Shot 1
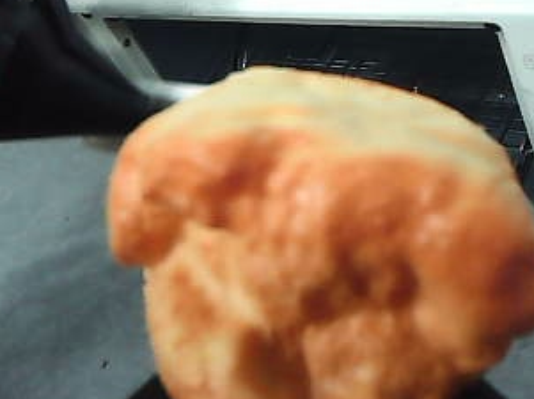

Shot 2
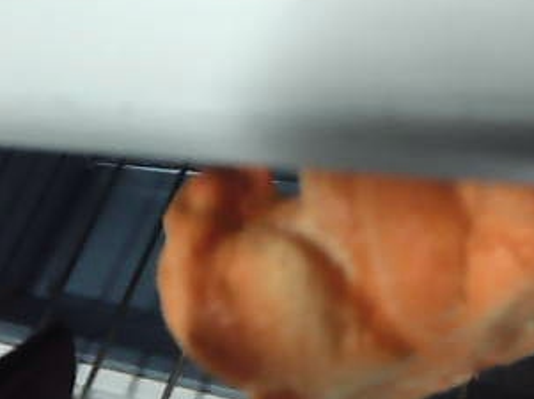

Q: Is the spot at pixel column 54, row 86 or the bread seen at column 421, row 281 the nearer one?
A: The spot at pixel column 54, row 86 sits closer.
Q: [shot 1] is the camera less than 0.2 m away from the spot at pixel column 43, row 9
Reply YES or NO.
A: NO.
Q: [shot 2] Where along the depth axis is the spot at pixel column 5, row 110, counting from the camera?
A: About 0.070 m from the camera.
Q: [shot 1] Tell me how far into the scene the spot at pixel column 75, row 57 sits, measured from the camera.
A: Maybe 0.383 m.
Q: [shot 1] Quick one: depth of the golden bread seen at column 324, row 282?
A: Estimated at 0.078 m.
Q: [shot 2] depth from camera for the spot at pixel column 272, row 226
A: 0.149 m, roughly.
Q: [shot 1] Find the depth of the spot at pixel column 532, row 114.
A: About 0.330 m from the camera.
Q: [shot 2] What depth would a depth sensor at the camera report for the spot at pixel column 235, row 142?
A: The depth is 0.061 m.
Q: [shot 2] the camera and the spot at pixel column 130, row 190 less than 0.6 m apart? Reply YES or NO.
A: YES.
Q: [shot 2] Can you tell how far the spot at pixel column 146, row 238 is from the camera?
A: 0.281 m from the camera.
